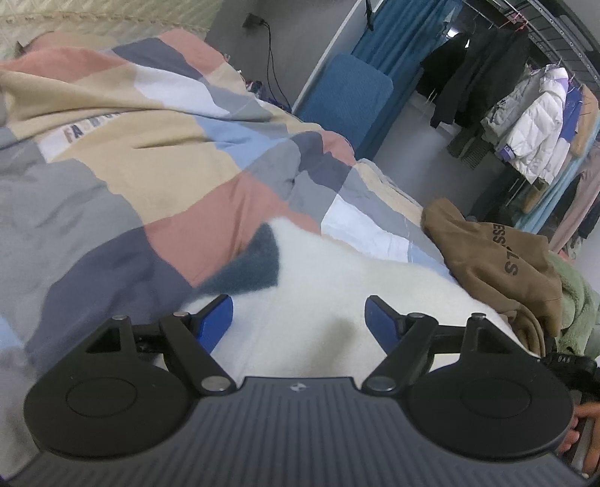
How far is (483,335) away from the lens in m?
0.075

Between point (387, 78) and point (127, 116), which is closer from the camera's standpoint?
point (127, 116)

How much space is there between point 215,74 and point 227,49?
2.558 ft

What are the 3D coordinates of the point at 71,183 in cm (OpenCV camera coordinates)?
(-20.8, -4.7, 18.7)

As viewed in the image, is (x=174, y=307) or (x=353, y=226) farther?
(x=353, y=226)

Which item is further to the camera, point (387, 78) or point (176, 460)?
point (387, 78)

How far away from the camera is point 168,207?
27.0 cm

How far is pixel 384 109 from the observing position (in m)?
1.836

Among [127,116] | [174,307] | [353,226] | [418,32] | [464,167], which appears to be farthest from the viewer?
[464,167]

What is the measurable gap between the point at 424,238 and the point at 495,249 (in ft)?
0.569

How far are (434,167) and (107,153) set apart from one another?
216.9cm

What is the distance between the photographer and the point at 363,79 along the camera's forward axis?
118.8 cm

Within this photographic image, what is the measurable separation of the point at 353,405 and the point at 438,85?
1.936 m

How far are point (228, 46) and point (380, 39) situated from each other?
3.781 feet

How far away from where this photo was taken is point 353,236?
453mm

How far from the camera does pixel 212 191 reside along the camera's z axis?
0.333 m

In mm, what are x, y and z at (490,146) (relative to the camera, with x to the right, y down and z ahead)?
(1190, -554, 1377)

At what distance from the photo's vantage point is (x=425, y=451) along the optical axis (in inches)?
1.36

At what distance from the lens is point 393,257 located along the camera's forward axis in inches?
18.07

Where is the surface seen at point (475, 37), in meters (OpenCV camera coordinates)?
(0.902, -1.015, 0.939)

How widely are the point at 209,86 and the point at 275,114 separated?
200mm

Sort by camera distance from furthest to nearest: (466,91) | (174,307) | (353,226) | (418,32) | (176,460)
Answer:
(418,32), (466,91), (353,226), (174,307), (176,460)

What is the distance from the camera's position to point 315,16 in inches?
41.23
